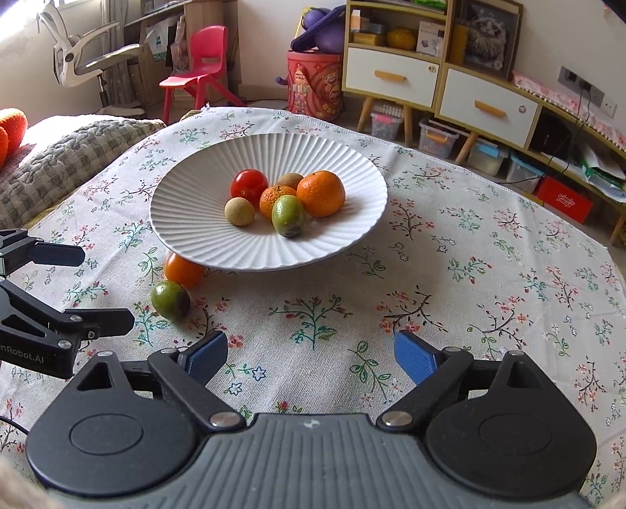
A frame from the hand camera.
point x=245, y=194 distance from viewpoint ... 251mm.
point x=133, y=196 distance from viewpoint ... 293mm.
point x=378, y=376 distance from viewpoint ... 174mm.
point x=477, y=60 distance from viewpoint ... 827mm.
point x=67, y=241 distance from viewpoint ... 241mm.
point x=421, y=271 distance from viewpoint ... 232mm.
point x=524, y=255 z distance from camera ... 256mm.
